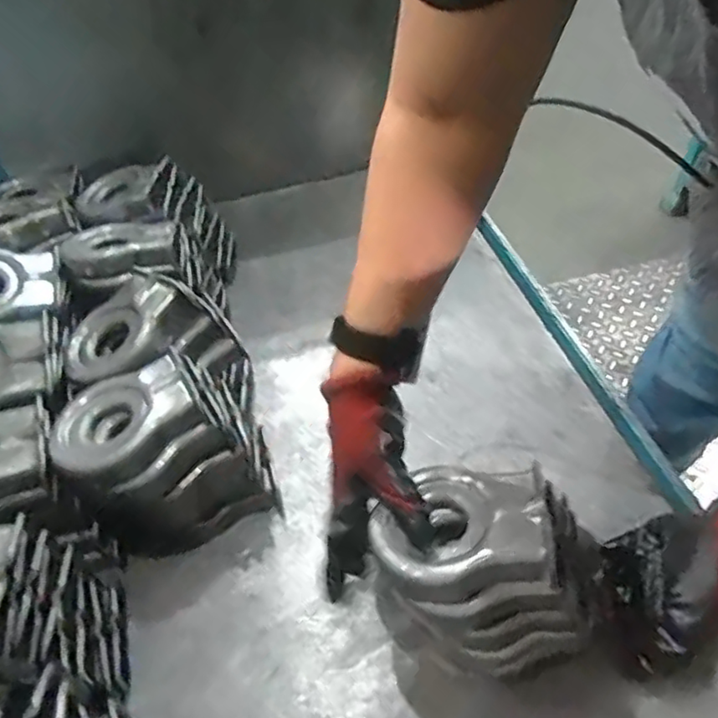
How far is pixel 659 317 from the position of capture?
131.2 centimetres

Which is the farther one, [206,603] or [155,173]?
[155,173]

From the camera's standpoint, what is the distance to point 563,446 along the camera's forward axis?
0.602 m

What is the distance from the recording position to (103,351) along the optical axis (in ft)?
1.934

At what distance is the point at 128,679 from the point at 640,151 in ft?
8.988

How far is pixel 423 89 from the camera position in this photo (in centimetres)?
37.0

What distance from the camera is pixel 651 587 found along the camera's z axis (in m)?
0.455

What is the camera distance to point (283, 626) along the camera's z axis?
0.516m

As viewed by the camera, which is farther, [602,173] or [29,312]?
[602,173]

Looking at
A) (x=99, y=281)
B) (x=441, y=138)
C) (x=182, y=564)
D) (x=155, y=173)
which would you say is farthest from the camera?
(x=155, y=173)

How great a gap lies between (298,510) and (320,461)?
0.055 metres

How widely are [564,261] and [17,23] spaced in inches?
87.24

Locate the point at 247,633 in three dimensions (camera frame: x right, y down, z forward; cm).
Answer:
(-9.4, 23.1, 51.6)

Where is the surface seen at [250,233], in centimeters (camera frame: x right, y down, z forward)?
(-15.6, -18.0, 88.4)

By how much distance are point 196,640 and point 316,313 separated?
1.288 feet

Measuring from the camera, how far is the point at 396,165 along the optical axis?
1.300 ft

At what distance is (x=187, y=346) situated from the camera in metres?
0.585

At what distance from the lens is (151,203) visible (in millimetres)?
697

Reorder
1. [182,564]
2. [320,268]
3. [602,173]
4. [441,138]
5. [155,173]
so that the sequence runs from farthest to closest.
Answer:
[602,173] > [320,268] > [155,173] > [182,564] > [441,138]

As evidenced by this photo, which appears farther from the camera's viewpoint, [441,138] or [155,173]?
[155,173]

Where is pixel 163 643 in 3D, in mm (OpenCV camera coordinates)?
(-162, 237, 509)

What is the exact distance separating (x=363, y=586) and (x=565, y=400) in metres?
0.282

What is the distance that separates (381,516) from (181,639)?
21.9cm
